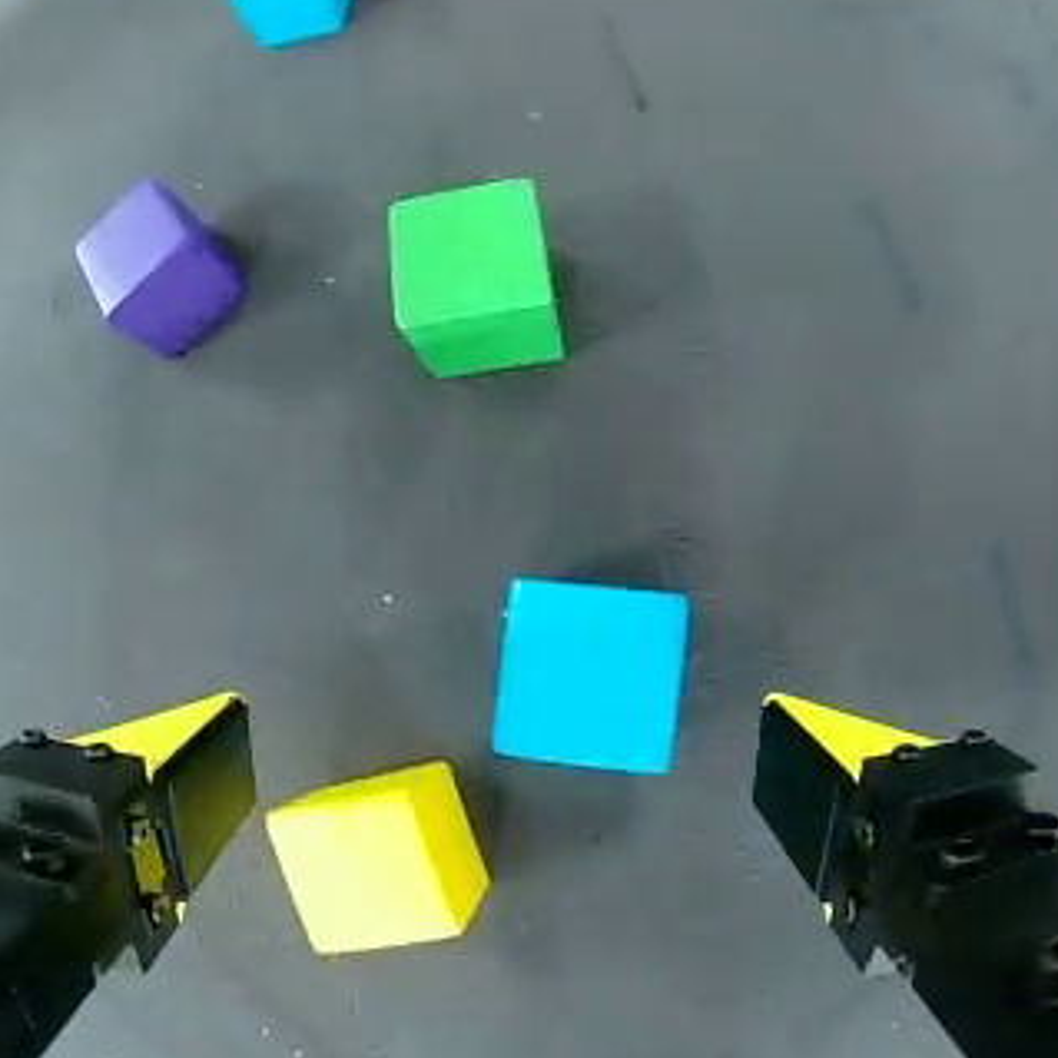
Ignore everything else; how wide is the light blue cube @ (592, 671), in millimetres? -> 31 mm
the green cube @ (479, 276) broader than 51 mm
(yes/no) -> no
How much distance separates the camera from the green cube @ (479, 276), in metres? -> 0.129 m
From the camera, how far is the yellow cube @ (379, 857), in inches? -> 4.2 in
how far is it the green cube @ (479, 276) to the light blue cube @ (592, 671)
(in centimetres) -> 7.4 cm
